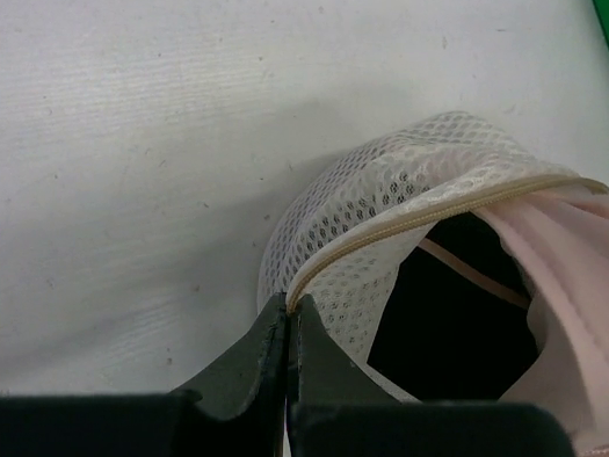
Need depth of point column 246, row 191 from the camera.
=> Somewhere near 23.0 cm.
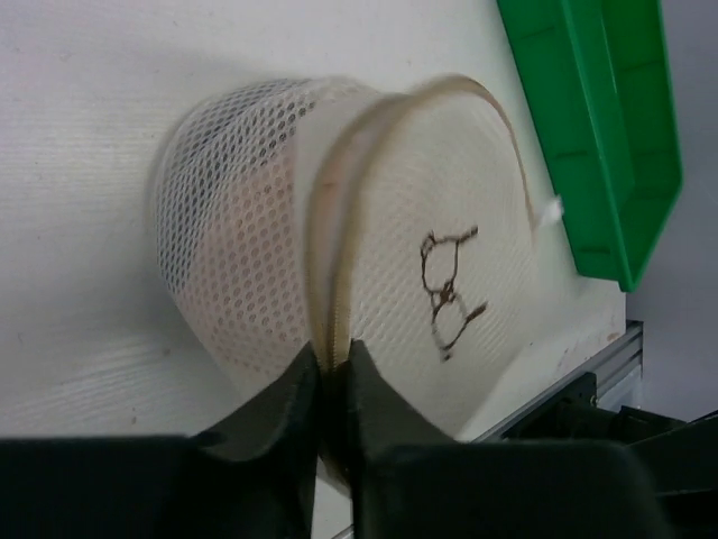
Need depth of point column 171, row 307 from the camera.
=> Somewhere near 22.6 cm.
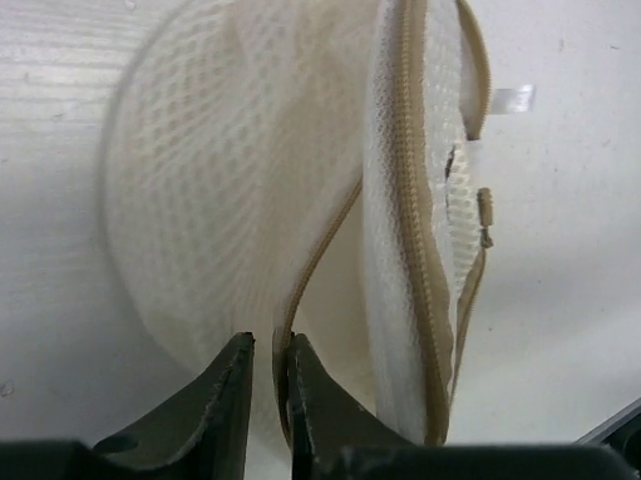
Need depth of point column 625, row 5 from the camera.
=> Somewhere near 31.1 cm.
